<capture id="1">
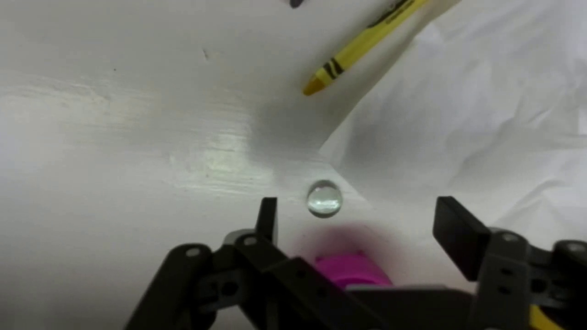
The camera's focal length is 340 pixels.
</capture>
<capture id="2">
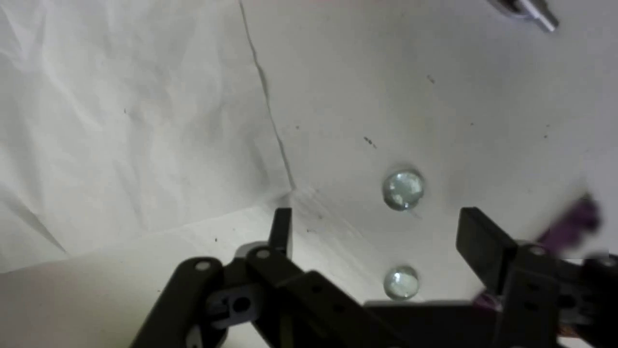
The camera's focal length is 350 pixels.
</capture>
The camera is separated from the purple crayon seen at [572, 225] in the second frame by 18.5 centimetres.
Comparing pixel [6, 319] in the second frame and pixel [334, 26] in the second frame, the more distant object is pixel [6, 319] in the second frame.
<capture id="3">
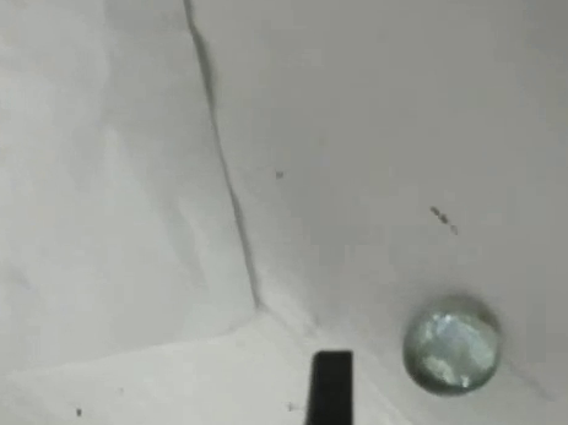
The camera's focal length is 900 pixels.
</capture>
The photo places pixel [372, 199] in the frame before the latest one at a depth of 17.5 centimetres.
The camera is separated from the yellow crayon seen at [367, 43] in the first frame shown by 15.7 centimetres.
